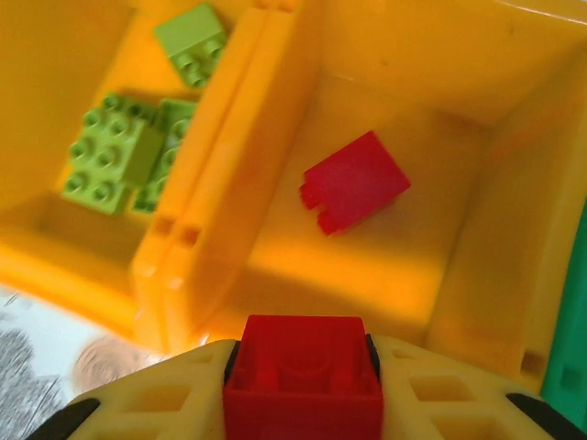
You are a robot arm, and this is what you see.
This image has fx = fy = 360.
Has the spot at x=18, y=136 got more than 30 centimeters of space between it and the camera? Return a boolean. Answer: False
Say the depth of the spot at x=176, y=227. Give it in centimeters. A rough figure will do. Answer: Approximately 12 centimeters.
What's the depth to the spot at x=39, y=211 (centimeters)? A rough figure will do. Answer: Approximately 20 centimeters.
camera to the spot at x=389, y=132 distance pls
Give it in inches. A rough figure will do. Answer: Approximately 8 inches.
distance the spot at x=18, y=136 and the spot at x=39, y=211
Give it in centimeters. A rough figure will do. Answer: Approximately 5 centimeters.
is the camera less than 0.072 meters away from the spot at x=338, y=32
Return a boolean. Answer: False
